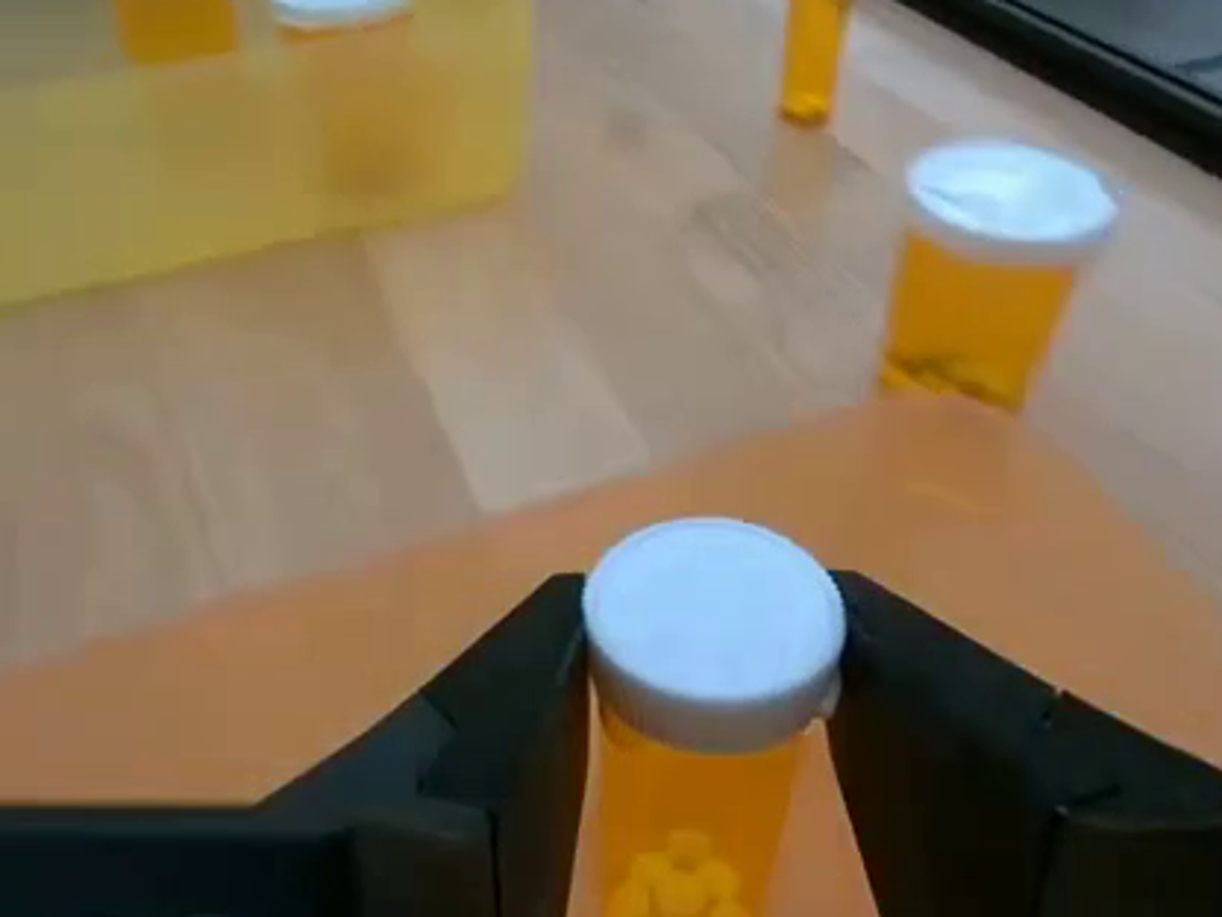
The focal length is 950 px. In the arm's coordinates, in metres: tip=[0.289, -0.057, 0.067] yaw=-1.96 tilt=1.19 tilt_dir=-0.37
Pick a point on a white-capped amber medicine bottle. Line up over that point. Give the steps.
White-capped amber medicine bottle: pixel (709, 598)
Going straight down, the gripper lands at: (699, 608)
Offset right in the picture: about 0.000 m
Offset up in the picture: about -0.009 m
Picture right, in the arm's axes = (cos(yaw), sin(yaw)) = (cos(-1.96), sin(-1.96)) = (-0.379, -0.925)
Picture up, in the arm's axes = (-sin(yaw), cos(yaw)) = (0.925, -0.379)
Move = offset right * picture right + offset up * picture up = 0.000 * (-0.379, -0.925) + (-0.009) * (0.925, -0.379) = (-0.008, 0.003) m
New position = tip + move = (0.289, -0.057) + (-0.008, 0.003) = (0.281, -0.054) m
Length of the move = sqrt((-0.008)^2 + 0.003^2) = 0.009 m
Lined up before the move (within 0.02 m)? 0.009 < 0.02, so yes
